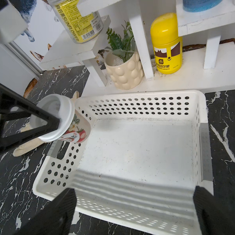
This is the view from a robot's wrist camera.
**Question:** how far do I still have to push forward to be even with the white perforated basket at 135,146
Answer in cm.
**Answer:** 18.6

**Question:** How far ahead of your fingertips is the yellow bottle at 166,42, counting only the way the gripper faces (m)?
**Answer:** 0.281

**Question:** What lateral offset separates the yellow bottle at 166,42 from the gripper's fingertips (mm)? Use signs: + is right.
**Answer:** 70

